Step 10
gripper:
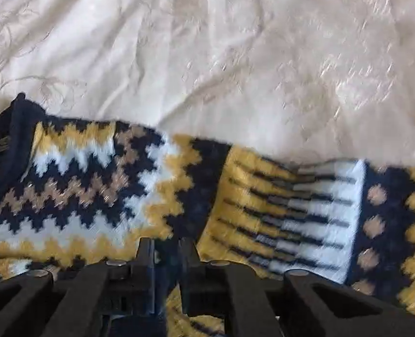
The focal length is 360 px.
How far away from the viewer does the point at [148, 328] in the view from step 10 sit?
0.17 m
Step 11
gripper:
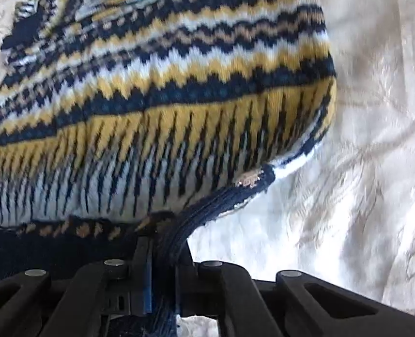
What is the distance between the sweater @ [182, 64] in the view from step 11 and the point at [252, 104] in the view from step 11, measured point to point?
0.07 m
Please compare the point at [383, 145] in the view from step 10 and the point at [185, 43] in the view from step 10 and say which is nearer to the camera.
the point at [383, 145] in the view from step 10
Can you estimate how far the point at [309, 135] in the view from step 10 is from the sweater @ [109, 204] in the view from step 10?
0.13 m
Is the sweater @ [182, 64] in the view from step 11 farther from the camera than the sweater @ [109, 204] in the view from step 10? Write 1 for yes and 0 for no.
1
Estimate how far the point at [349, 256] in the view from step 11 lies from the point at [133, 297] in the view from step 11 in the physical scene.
0.12 m
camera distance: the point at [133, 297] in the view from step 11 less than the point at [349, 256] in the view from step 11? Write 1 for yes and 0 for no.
1
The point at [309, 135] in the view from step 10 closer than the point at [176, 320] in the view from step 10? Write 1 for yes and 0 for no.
0
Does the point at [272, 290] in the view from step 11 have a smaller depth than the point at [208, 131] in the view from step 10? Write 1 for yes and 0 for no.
1
